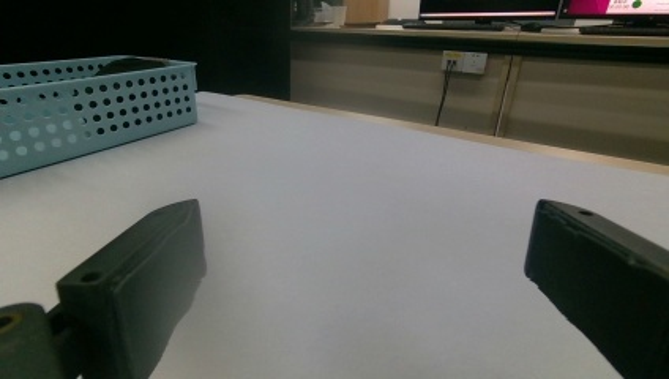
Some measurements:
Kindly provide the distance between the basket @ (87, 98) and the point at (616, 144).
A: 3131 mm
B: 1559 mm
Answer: B
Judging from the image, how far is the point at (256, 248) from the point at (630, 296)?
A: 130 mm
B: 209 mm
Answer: B
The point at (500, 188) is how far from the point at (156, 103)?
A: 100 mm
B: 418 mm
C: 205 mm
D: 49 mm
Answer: B
